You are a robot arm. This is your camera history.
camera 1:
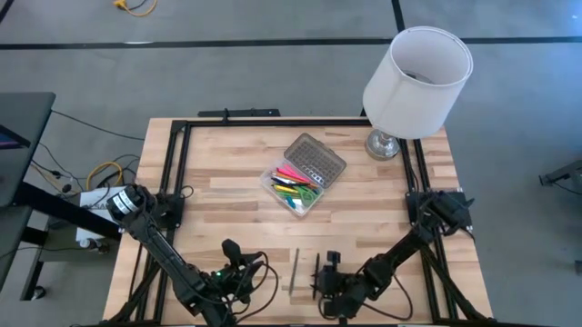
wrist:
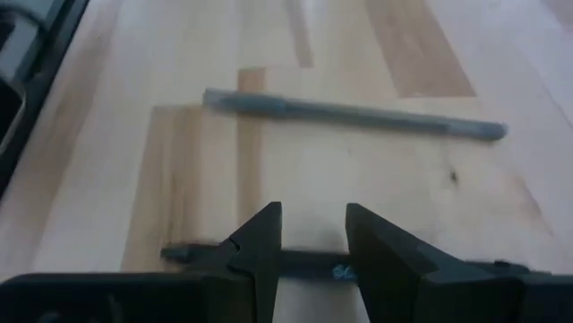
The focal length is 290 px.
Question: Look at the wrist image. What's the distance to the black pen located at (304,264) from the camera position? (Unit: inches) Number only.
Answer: 4.2

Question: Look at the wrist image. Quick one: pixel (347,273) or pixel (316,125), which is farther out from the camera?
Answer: pixel (316,125)

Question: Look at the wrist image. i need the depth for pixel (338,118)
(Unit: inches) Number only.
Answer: 5.9

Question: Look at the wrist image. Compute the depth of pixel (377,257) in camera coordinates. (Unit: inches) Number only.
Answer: 3.1

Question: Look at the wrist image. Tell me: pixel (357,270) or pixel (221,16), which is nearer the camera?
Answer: pixel (357,270)

